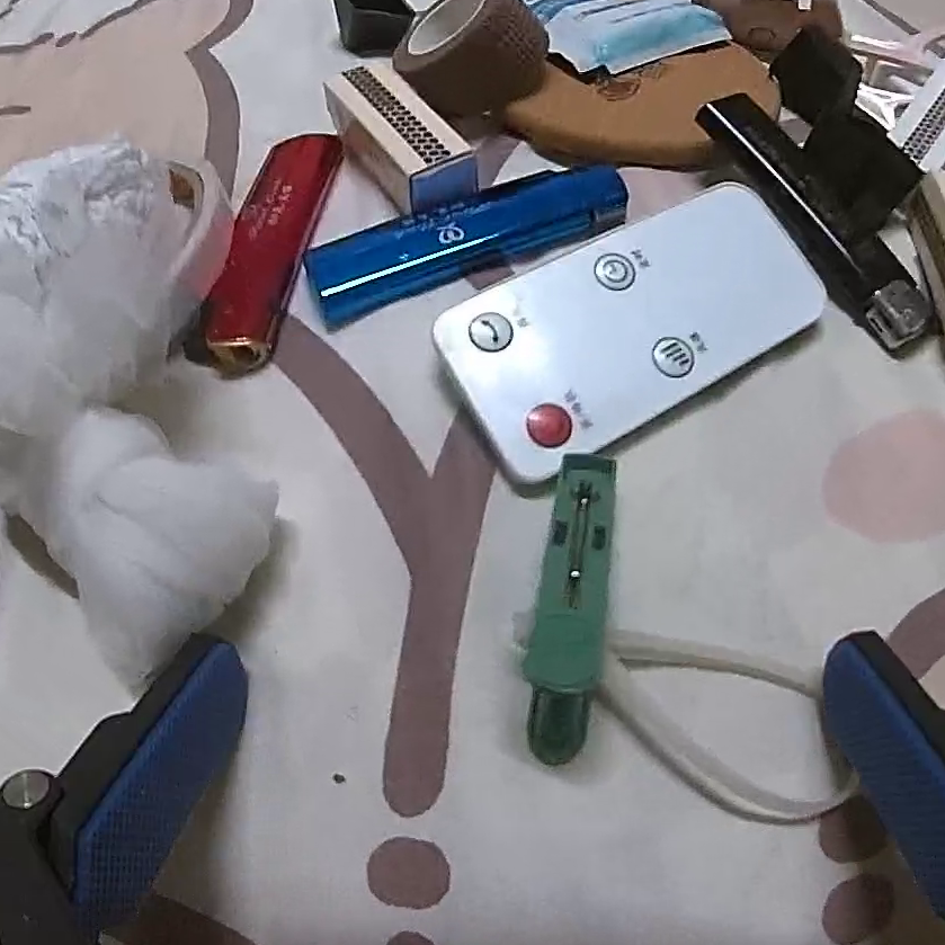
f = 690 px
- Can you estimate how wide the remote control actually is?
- The physical width of the remote control comes out to 39 millimeters.
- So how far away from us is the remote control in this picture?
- Measured from the camera, the remote control is 136 millimeters away.
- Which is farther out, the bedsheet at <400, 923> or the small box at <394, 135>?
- Of the bedsheet and the small box at <394, 135>, the more distant from the viewpoint is the small box.
